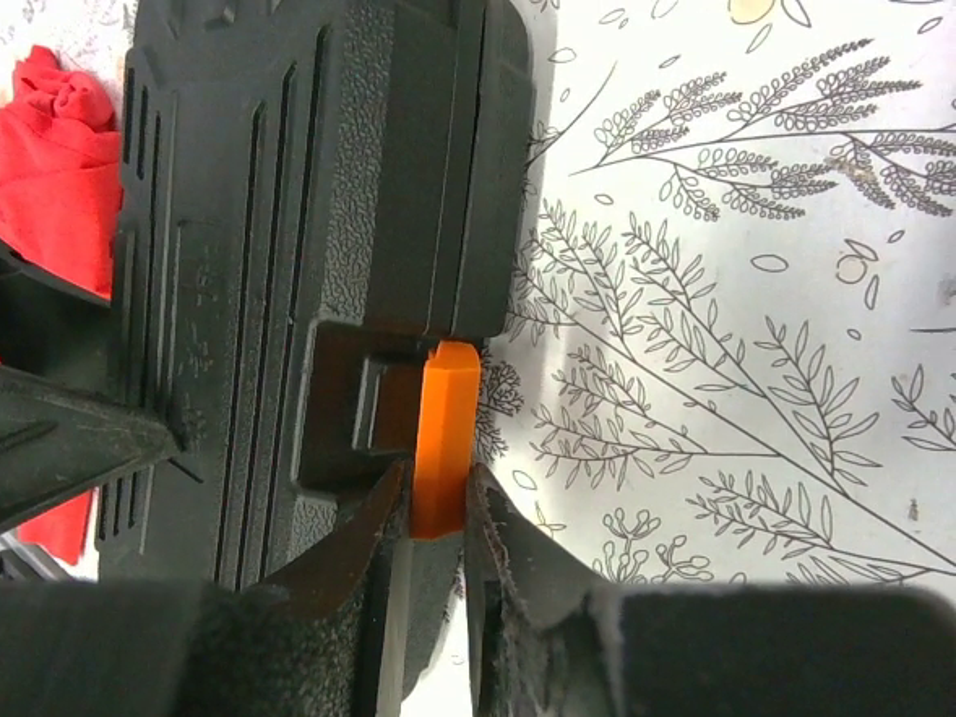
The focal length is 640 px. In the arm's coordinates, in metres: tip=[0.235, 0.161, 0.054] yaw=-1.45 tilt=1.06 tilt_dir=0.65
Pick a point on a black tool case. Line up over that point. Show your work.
Black tool case: pixel (323, 150)
Spot straight below the gripper: (555, 456)
Offset right in the picture ≈ -0.018 m
Offset up in the picture ≈ 0.076 m
Picture right, in the arm's axes = (cos(yaw), sin(yaw)) = (cos(-1.45), sin(-1.45)) = (0.121, -0.993)
Picture up, in the arm's axes = (-sin(yaw), cos(yaw)) = (0.993, 0.121)
Move = offset right * picture right + offset up * picture up = -0.018 * (0.121, -0.993) + 0.076 * (0.993, 0.121) = (0.073, 0.027) m
Target = tip + move = (0.235, 0.161) + (0.073, 0.027) = (0.308, 0.188) m
Distance to move = sqrt(0.073^2 + 0.027^2) = 0.078 m
Lined up before moving (within 0.02 m)? 0.078 >= 0.02, so no
